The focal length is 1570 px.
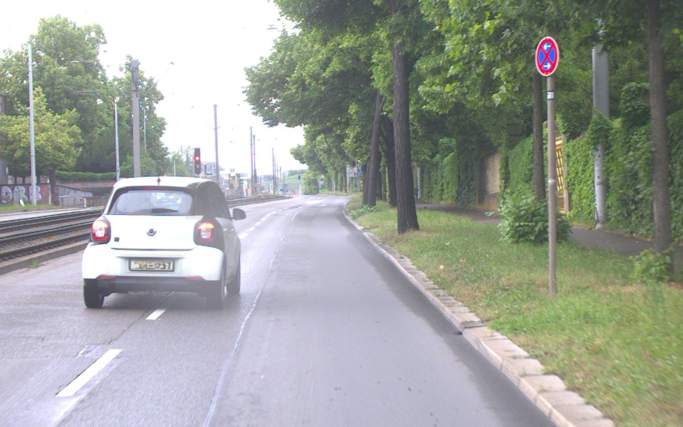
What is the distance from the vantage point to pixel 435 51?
35.8 meters

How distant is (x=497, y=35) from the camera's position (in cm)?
2461

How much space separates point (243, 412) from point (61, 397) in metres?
1.57

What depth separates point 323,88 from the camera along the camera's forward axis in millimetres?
65720

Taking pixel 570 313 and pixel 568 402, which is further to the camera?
pixel 570 313

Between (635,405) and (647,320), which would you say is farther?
(647,320)

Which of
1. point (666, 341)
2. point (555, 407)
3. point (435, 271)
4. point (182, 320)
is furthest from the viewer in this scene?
point (435, 271)

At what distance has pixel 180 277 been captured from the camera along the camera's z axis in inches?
675

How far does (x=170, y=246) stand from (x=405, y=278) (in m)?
7.14

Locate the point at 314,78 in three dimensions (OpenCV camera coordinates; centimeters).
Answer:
(-112, -540, 6311)

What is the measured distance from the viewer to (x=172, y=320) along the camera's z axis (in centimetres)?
1689

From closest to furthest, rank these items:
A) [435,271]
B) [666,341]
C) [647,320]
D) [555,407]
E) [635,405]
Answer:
1. [635,405]
2. [555,407]
3. [666,341]
4. [647,320]
5. [435,271]

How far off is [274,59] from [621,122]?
31.8 metres

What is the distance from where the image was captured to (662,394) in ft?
31.9

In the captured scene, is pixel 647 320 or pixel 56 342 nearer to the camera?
pixel 647 320

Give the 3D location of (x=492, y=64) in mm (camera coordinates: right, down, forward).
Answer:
(2868, -2814, 29808)

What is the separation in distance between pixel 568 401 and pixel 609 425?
99 centimetres

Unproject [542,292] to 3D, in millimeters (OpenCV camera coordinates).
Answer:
(2191, 855, 17128)

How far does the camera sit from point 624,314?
47.1 feet

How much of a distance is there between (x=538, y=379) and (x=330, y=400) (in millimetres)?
1518

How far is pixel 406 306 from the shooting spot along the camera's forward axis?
18.6m

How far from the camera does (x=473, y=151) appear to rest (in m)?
69.1

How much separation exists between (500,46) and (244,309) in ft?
29.6
